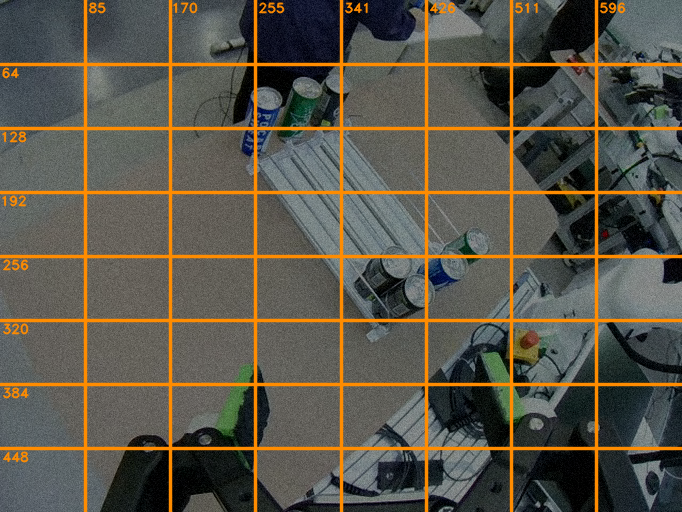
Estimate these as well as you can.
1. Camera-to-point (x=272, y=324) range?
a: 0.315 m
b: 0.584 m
b
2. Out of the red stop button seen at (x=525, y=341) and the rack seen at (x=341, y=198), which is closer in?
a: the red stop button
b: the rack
b
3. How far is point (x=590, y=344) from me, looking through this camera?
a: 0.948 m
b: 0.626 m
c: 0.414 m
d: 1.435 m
a
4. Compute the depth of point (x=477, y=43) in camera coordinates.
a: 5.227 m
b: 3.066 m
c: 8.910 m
b
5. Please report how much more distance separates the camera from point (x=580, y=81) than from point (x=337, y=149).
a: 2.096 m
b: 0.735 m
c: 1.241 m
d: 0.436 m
b
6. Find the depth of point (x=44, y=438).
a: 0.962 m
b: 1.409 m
a
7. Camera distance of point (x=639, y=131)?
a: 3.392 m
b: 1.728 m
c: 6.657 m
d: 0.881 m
b
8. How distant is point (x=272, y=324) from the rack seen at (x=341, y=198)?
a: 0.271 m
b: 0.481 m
a
